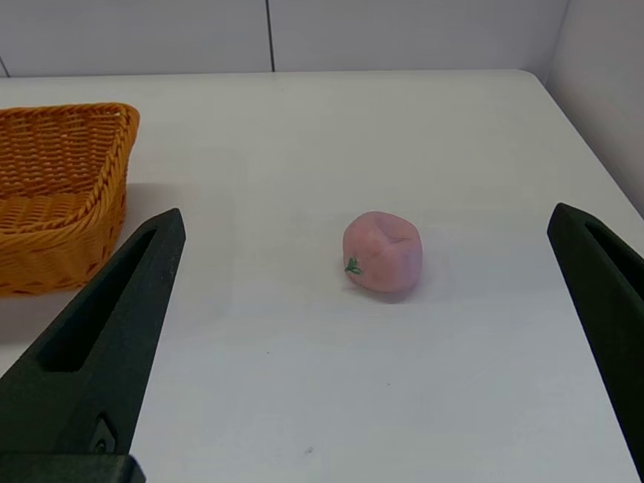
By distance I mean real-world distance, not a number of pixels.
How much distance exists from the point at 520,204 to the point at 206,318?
313 millimetres

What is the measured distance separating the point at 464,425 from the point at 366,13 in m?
0.508

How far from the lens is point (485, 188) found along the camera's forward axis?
0.485 metres

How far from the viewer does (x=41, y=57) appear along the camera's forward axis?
622 millimetres

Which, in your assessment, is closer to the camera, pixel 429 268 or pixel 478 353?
pixel 478 353

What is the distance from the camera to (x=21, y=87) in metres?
0.618

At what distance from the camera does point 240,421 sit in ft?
0.981

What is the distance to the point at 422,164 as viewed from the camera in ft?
1.673

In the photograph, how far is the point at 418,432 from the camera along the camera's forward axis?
0.300 metres

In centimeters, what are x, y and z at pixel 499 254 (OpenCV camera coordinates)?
(15.2, 1.1, 42.0)

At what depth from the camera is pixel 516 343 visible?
0.353 meters

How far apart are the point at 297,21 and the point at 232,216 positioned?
1.032 feet

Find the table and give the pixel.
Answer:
[291,386]

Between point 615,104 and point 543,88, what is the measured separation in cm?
13.3

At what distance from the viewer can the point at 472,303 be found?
0.380 metres

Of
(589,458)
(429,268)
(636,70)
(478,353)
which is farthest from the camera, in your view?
(636,70)

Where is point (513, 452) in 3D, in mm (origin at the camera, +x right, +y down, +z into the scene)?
(118, 130, 294)

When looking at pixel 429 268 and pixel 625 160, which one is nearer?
pixel 429 268
